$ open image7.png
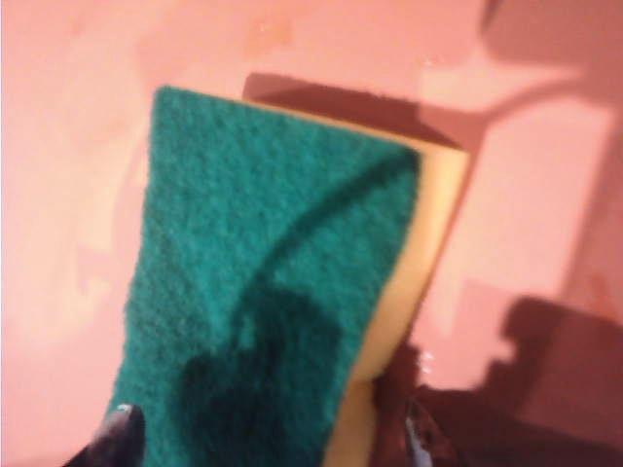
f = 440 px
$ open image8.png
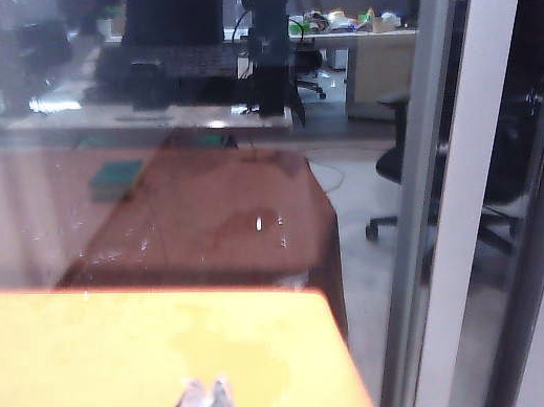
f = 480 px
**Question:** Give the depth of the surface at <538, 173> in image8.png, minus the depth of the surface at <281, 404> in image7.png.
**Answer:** 0.380 m.

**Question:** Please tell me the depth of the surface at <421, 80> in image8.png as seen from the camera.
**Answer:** 0.504 m.

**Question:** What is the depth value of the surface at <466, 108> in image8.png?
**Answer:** 0.402 m.

